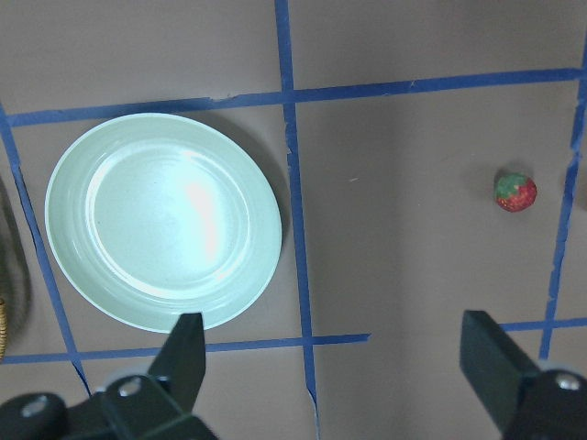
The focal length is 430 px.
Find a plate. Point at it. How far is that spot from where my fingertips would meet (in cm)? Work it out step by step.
Where the fingertips would meet: pixel (331, 323), depth ≈ 15.9 cm
Plate: pixel (163, 224), depth ≈ 37.7 cm
Forward = object depth - fingertip depth = 37.7 - 15.9 = 21.8 cm
Right of the fingertips ≈ -13.2 cm
Down from the fingertips ≈ -3.4 cm
Distance = sqrt(forward^2 + right^2 + down^2) = sqrt(21.8^2 + (-13.2)^2 + (-3.4)^2) = 25.7 cm
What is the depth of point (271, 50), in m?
0.333
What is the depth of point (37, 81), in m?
0.340
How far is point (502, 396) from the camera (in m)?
0.115
